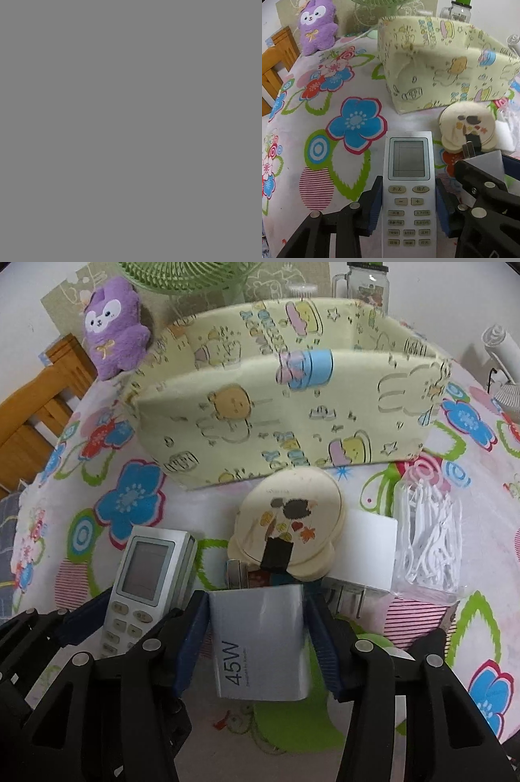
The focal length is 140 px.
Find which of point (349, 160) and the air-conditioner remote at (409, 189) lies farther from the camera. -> point (349, 160)
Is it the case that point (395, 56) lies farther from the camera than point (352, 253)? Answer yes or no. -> Yes
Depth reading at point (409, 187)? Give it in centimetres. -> 10.1
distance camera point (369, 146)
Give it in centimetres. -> 16.5
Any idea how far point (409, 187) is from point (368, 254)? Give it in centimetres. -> 9.6
